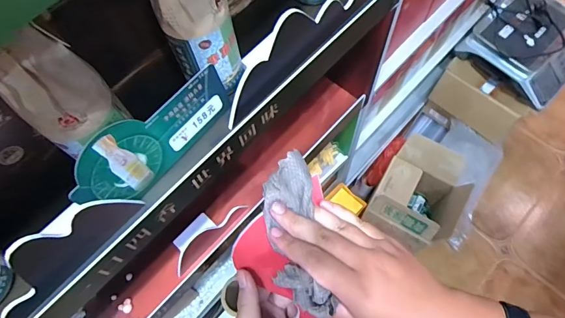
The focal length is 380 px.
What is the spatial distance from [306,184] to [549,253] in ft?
5.053

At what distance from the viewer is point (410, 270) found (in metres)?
0.330

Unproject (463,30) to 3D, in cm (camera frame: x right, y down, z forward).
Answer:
(62.8, -44.3, 132.8)

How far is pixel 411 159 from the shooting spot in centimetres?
127.6

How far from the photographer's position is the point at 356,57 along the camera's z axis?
2.508 feet

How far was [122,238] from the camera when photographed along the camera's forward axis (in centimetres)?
41.3

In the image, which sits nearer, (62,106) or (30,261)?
(62,106)

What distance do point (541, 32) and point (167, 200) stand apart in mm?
1396

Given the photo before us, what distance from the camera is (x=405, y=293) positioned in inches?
12.51

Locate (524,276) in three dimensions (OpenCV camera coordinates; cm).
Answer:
(91.0, 44.1, 144.0)

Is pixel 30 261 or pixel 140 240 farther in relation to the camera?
pixel 140 240

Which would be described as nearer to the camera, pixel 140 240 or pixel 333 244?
pixel 333 244

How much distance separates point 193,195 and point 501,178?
4.895 ft

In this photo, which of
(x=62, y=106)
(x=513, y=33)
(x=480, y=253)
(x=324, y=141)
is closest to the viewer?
(x=62, y=106)

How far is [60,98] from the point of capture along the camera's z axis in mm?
311

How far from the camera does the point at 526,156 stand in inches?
63.68

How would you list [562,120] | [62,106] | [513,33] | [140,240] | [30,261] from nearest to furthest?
[62,106] → [30,261] → [140,240] → [513,33] → [562,120]

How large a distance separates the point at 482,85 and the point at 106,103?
1459 mm

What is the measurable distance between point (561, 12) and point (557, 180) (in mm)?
661

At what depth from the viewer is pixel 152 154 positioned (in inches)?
16.77

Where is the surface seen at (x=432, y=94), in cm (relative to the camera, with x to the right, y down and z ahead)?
(60.5, -26.1, 154.6)

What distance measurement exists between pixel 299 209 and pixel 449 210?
0.923 m

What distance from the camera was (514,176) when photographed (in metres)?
1.575
